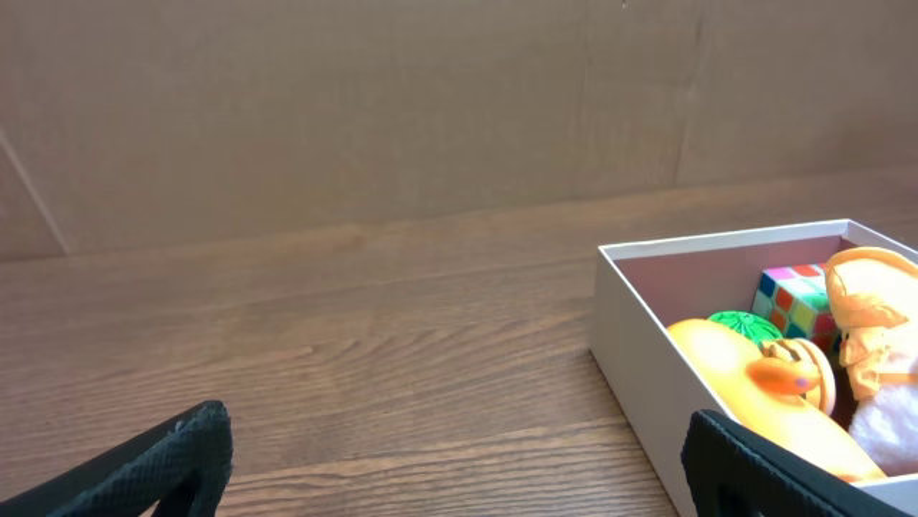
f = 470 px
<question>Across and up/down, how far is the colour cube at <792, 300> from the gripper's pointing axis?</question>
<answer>right by 0.231 m, down by 0.095 m</answer>
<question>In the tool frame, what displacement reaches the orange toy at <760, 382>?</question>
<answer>right by 0.156 m, down by 0.090 m, forward by 0.117 m</answer>
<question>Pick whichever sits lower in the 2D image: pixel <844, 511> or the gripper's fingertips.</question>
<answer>pixel <844, 511></answer>
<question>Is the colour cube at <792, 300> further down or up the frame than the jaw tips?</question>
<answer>up</answer>
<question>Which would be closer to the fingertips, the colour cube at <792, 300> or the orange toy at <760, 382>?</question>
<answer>orange toy</answer>
